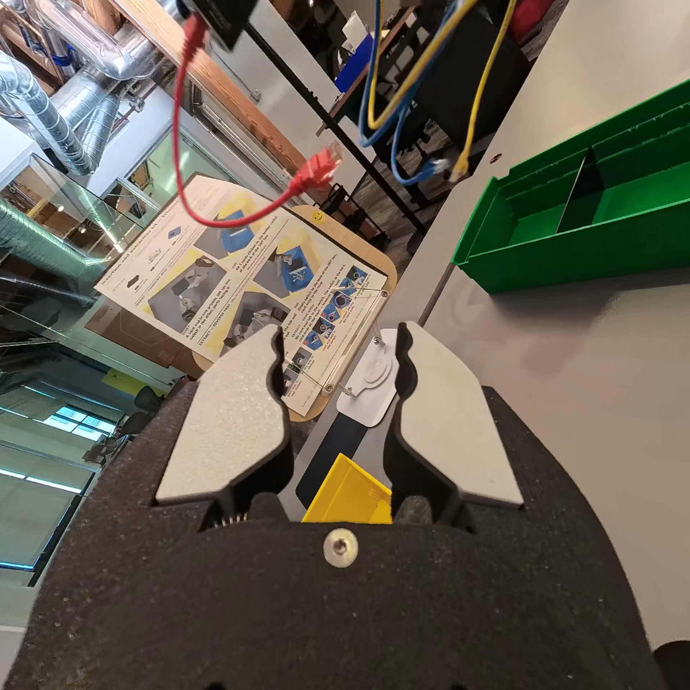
depth from camera for point (x=316, y=109)
A) 8.1 feet
B) 2.8 feet
C) 5.7 feet
D) 4.0 feet
=> C
Let me know the depth of point (x=183, y=391).
A) 0.3 feet
B) 0.1 feet
=> A
Out of point (x=438, y=231) and point (x=76, y=171), which is closer in?
A) point (x=438, y=231)
B) point (x=76, y=171)
=> A
Point (x=409, y=123) is it farther from camera than point (x=584, y=352)?
A) Yes
B) No
=> A
